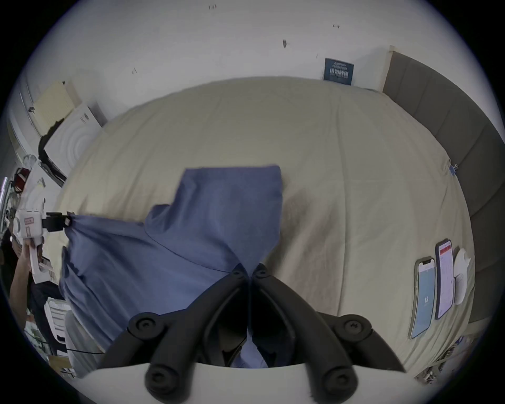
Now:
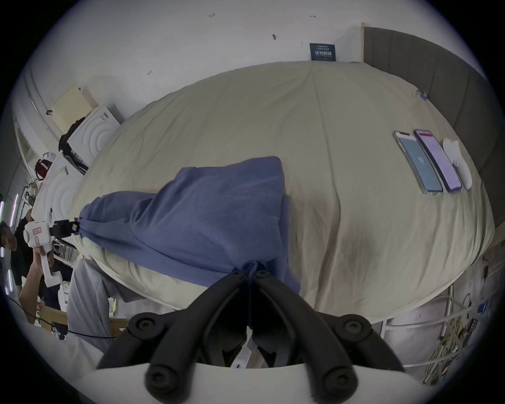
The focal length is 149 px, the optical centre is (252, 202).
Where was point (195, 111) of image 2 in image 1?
[167, 166]
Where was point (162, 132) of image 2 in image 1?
[127, 193]
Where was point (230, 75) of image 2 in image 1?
[223, 91]
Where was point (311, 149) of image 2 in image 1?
hidden
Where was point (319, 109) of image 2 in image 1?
[346, 224]
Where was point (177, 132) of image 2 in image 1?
[142, 210]
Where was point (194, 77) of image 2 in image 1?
[183, 83]
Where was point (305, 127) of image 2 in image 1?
[322, 271]
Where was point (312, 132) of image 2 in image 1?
[328, 283]
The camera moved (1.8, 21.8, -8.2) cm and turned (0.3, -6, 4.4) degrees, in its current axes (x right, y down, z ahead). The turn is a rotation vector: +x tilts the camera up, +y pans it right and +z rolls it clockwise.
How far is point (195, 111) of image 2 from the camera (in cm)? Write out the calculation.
In image 1: (167, 166)
Lens distortion: too large to triangulate
Depth by eye ≈ 38.7 cm
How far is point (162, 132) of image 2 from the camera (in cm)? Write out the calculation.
In image 1: (127, 193)
Lens distortion: too large to triangulate
Depth by eye ≈ 37.7 cm
